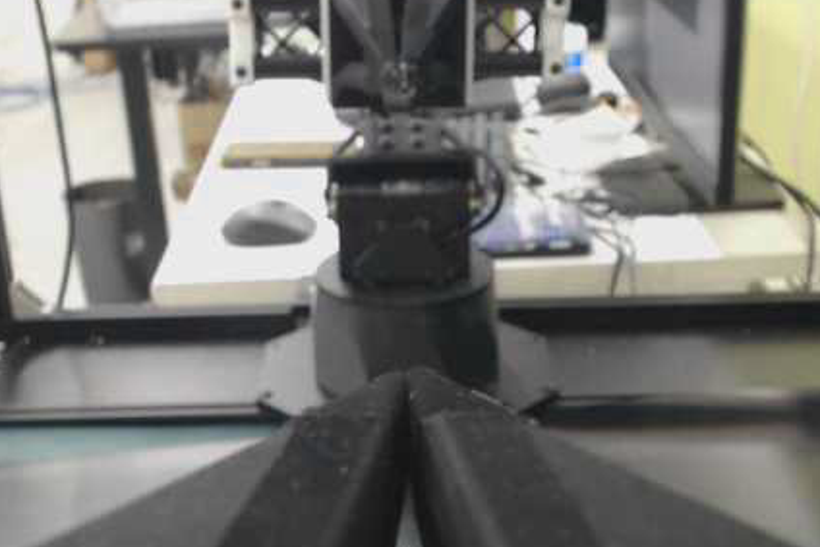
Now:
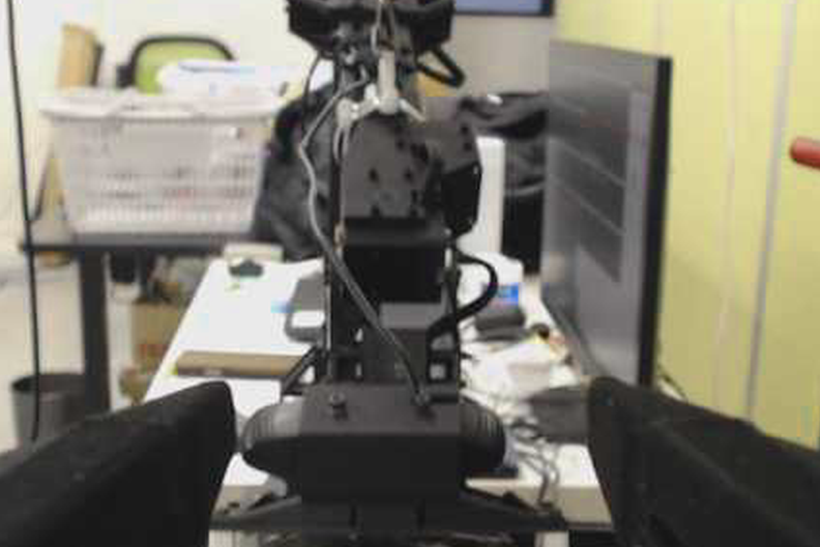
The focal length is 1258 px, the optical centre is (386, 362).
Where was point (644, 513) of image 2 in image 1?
on the gripper
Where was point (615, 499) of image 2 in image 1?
on the gripper
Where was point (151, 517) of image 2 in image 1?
on the gripper
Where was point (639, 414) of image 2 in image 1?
on the gripper
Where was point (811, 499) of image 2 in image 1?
on the gripper
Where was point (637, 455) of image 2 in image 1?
on the gripper
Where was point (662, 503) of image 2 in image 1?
on the gripper
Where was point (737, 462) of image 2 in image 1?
on the gripper
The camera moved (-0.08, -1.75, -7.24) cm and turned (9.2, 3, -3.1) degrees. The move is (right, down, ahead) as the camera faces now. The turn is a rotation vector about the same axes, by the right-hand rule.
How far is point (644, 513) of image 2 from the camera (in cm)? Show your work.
Match in image 1: it moves with the camera, so can't triangulate
Estimated depth ≈ 13.3 cm
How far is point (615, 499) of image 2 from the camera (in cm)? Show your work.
Match in image 1: it moves with the camera, so can't triangulate
Estimated depth ≈ 14.4 cm
